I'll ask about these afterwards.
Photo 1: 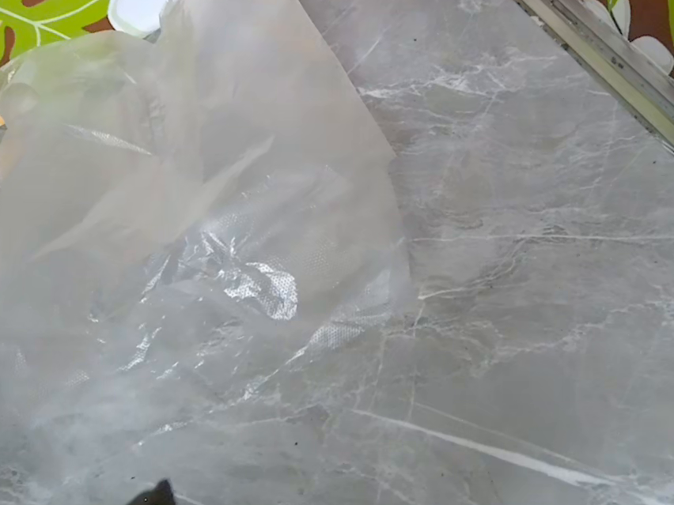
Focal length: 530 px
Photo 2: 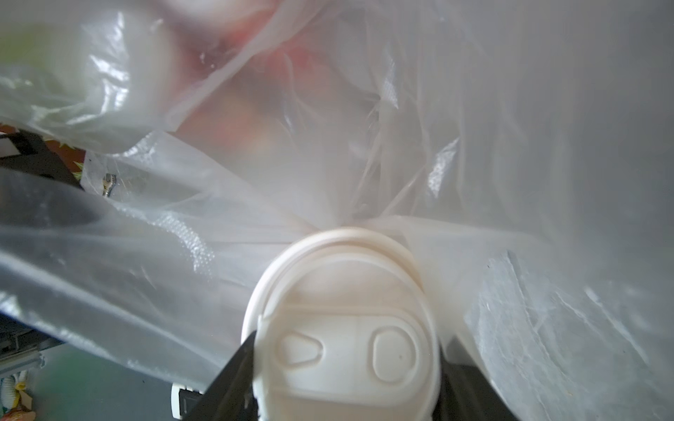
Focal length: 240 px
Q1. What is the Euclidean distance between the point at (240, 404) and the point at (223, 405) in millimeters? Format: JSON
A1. {"value_mm": 14}

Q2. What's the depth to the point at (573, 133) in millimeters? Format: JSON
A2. {"value_mm": 226}

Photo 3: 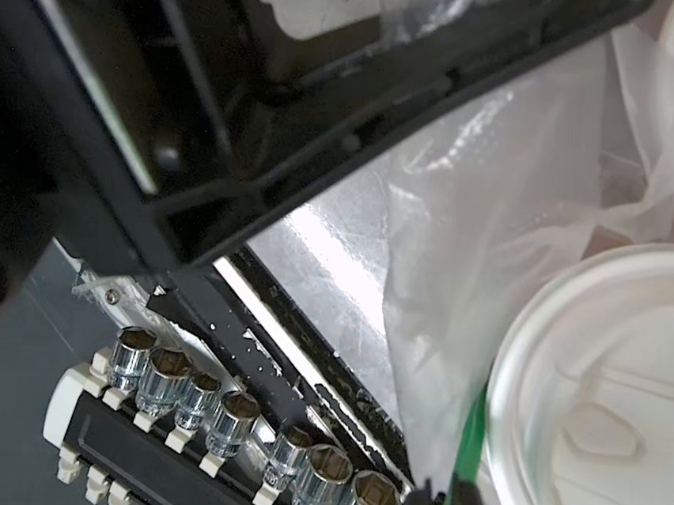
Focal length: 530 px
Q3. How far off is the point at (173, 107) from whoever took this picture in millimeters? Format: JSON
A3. {"value_mm": 75}

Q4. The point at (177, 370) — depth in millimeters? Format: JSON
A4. {"value_mm": 355}

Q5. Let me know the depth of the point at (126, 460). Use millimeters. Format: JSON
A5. {"value_mm": 375}

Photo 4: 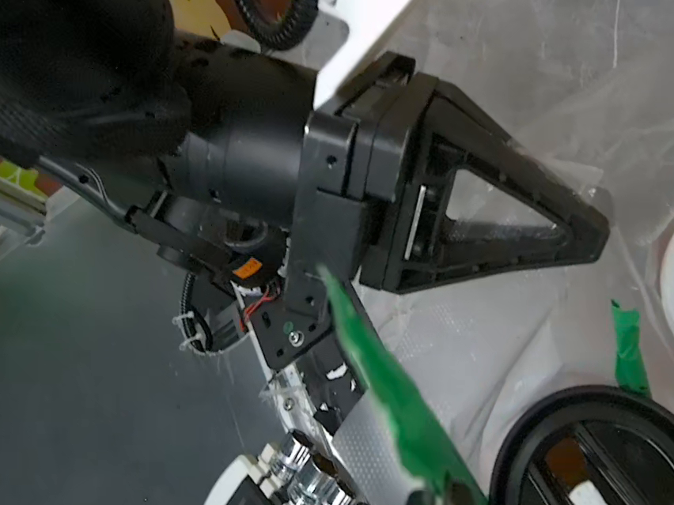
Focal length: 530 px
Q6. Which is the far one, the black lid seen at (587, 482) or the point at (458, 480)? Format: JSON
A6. {"value": "black lid seen at (587, 482)"}

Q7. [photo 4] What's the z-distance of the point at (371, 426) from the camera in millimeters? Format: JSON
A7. {"value_mm": 430}

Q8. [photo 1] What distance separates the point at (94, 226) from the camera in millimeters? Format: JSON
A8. {"value_mm": 336}

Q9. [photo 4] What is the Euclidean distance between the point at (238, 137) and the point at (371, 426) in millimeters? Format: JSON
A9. {"value_mm": 302}

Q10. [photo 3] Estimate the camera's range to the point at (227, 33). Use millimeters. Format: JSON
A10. {"value_mm": 76}

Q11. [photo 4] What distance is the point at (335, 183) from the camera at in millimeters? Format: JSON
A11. {"value_mm": 153}

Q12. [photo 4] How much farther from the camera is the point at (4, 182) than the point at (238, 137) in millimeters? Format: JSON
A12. {"value_mm": 525}

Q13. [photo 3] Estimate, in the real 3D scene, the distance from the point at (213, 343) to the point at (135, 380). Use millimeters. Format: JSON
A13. {"value_mm": 49}

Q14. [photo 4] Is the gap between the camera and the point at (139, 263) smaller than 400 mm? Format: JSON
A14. {"value": false}

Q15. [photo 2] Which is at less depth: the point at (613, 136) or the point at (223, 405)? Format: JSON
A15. {"value": "point at (223, 405)"}

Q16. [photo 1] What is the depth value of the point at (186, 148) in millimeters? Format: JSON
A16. {"value_mm": 350}

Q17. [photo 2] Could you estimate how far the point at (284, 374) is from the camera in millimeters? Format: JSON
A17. {"value_mm": 80}

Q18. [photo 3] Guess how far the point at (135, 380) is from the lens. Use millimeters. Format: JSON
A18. {"value_mm": 365}

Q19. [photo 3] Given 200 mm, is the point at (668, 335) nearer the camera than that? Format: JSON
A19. {"value": true}

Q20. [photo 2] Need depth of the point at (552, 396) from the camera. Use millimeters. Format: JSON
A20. {"value_mm": 228}

